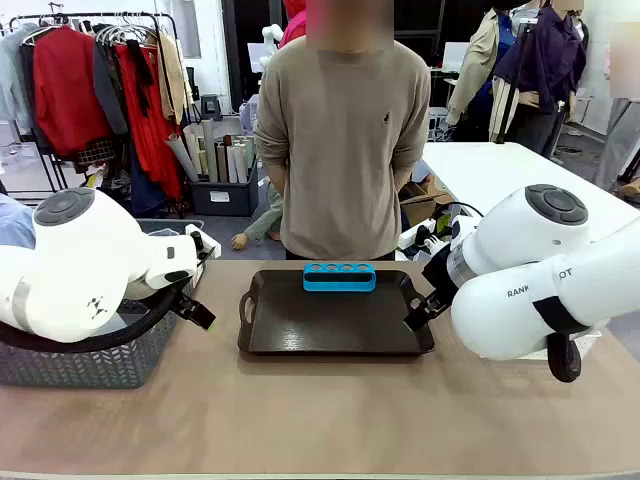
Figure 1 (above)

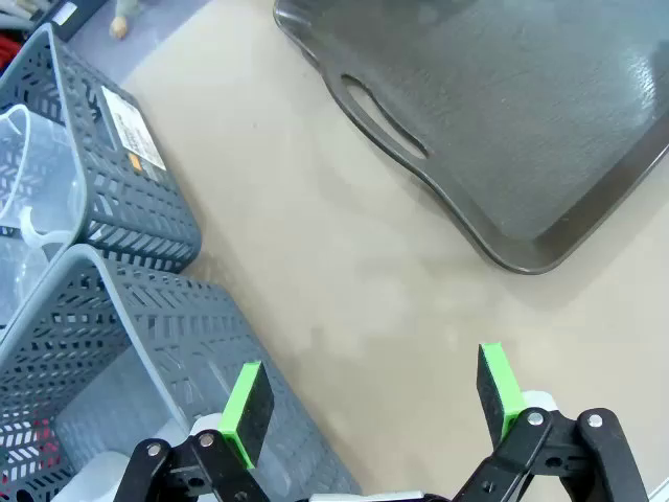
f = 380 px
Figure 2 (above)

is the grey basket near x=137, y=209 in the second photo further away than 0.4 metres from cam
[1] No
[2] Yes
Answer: [1] No
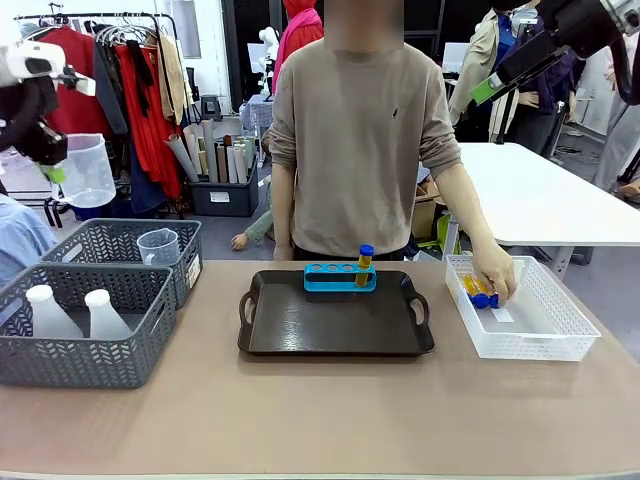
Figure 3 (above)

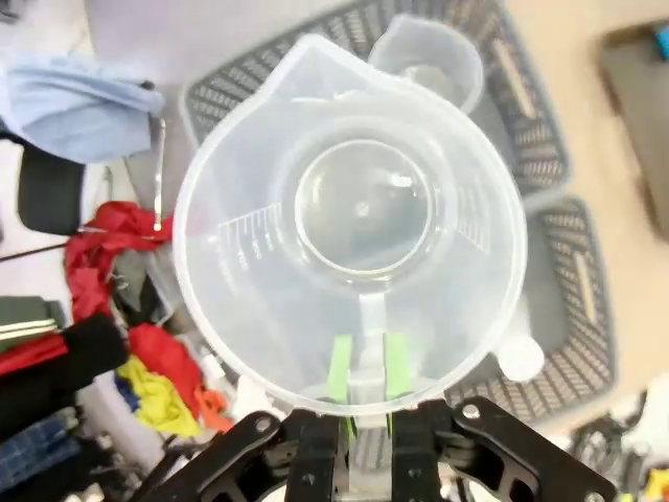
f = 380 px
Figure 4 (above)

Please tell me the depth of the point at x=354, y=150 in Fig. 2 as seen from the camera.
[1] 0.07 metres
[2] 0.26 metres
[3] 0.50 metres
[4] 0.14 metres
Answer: [2] 0.26 metres
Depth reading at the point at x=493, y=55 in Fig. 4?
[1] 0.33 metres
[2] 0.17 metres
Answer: [1] 0.33 metres
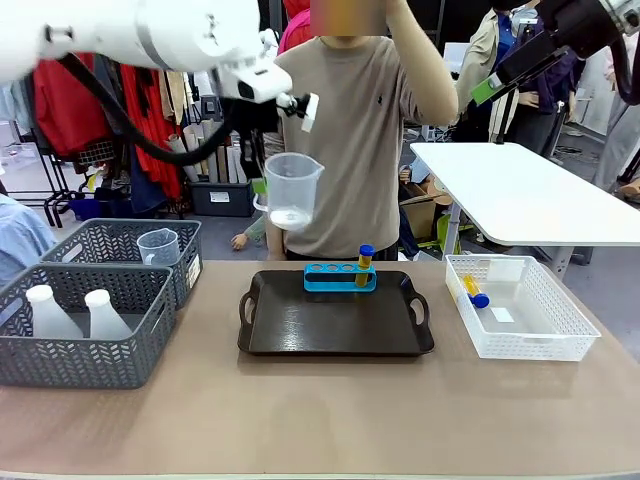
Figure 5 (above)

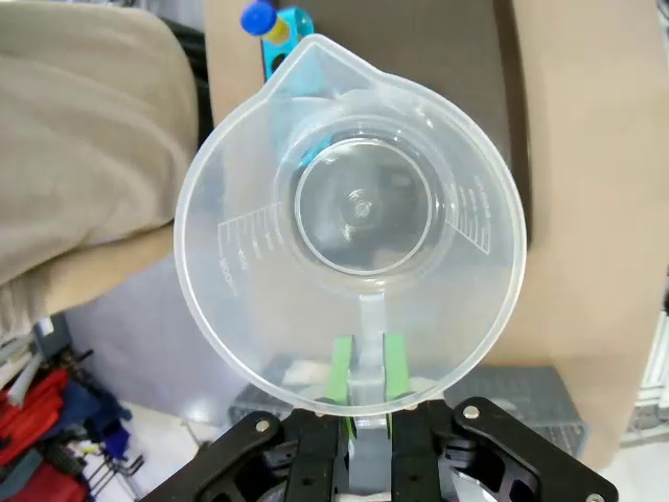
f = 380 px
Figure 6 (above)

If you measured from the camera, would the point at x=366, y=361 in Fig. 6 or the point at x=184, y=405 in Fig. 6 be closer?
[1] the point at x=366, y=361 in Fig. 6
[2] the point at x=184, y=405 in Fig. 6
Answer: [1] the point at x=366, y=361 in Fig. 6
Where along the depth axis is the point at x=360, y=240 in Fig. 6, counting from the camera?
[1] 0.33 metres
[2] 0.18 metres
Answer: [2] 0.18 metres
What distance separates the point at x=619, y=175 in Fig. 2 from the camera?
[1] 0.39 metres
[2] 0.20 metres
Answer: [2] 0.20 metres
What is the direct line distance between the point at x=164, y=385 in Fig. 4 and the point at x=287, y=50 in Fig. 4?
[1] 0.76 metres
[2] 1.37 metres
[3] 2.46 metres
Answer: [2] 1.37 metres
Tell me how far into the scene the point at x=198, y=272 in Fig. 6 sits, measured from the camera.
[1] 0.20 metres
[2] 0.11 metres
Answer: [2] 0.11 metres
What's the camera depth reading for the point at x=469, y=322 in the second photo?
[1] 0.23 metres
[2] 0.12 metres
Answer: [1] 0.23 metres
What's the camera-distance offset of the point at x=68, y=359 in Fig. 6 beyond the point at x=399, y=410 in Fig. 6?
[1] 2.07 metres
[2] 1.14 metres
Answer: [1] 2.07 metres
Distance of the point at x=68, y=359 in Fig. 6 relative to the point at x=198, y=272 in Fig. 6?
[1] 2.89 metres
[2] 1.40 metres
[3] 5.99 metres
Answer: [1] 2.89 metres
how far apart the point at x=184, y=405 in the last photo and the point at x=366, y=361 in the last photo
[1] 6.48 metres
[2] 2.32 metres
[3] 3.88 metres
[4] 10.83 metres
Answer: [2] 2.32 metres
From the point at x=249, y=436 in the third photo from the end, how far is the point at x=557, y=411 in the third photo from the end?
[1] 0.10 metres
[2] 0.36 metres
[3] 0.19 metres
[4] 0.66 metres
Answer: [2] 0.36 metres
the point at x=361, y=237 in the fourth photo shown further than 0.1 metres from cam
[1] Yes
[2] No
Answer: [1] Yes
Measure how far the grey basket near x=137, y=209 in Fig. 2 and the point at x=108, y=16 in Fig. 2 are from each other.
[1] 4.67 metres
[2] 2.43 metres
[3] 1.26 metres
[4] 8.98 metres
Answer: [2] 2.43 metres
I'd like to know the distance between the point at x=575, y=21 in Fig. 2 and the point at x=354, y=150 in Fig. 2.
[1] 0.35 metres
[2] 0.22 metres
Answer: [2] 0.22 metres
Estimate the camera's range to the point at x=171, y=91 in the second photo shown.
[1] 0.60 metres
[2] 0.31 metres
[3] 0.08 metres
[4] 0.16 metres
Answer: [2] 0.31 metres
